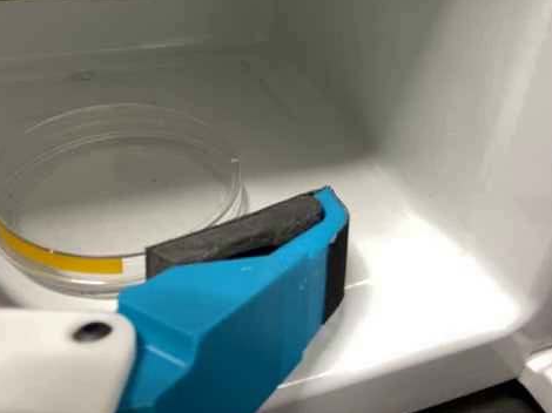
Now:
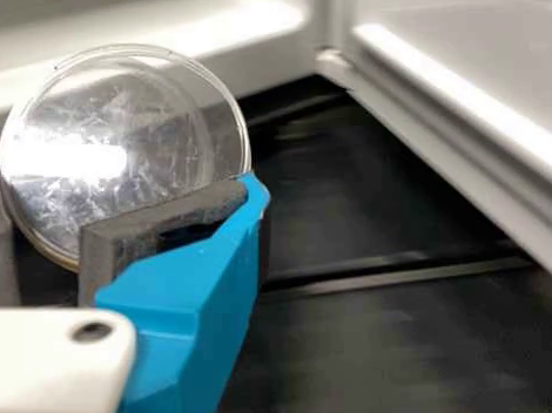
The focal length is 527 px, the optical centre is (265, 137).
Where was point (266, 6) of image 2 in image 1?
[448, 251]
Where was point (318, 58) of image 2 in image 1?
[527, 368]
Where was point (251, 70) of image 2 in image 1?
[417, 391]
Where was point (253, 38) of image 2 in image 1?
[432, 343]
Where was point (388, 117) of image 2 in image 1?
out of view
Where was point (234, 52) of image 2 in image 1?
[398, 370]
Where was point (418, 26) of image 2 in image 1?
out of view
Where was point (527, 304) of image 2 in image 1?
out of view
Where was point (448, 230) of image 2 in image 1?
out of view
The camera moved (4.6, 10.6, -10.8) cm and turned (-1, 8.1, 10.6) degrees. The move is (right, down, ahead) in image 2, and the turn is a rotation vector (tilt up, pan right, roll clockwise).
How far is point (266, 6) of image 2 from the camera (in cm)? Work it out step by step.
Match in image 1: (448, 251)
Lens distortion: small
With the camera's turn undone = (448, 251) rotated by (1, -8.1, -10.6) degrees = (384, 210)
Disparity in y = 210 - 6 = 204 px
Pixels from centre = 210 - 137 = 73 px
Depth = (focal length * move down - pixels from centre * move ahead) / disparity = (527 * 10.6 - 73 * (-10.8)) / 204 = (5586.2 - (-788.4)) / 204 = 6374.6 / 204 = 31.2 cm
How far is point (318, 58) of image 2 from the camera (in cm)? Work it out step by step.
Match in image 1: (527, 368)
Lens distortion: small
With the camera's turn undone = (527, 368) rotated by (1, -8.1, -10.6) degrees = (472, 302)
Disparity in y = 302 - 58 = 244 px
Pixels from centre = 302 - 137 = 165 px
Depth = (focal length * move down - pixels from centre * move ahead) / disparity = (527 * 10.6 - 165 * (-10.8)) / 244 = (5586.2 - (-1782)) / 244 = 7368.2 / 244 = 30.2 cm
